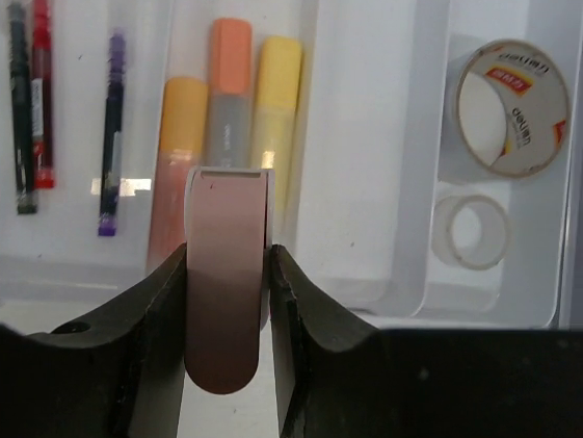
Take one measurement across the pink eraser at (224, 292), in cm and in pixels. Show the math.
True size ≈ 6.7 cm
Endpoints: (221, 393), (228, 171)
Apparent size = sqrt((228 - 221)^2 + (393 - 171)^2) = 222 px
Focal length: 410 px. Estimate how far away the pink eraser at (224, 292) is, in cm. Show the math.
Distance = focal length * true size / apparent size = 410 * 6.7 / 222 = 12.4 cm
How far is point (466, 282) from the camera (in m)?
0.286
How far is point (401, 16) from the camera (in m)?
0.268
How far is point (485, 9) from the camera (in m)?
0.284
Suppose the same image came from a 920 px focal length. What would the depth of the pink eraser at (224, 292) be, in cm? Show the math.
Distance = focal length * true size / apparent size = 920 * 6.7 / 222 = 27.8 cm
